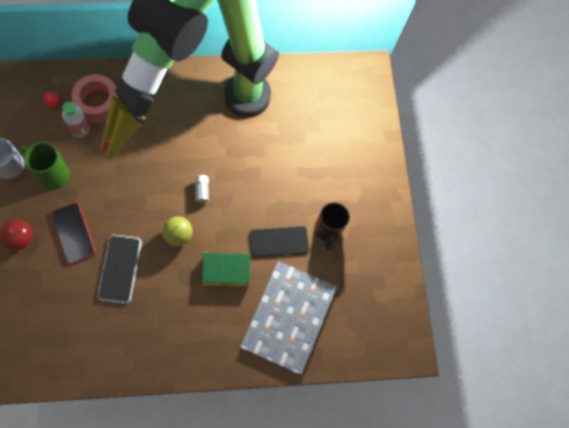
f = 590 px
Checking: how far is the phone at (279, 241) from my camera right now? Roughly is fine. 5 ft.
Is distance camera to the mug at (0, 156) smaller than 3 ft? No.
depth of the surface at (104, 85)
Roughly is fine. 5 ft.
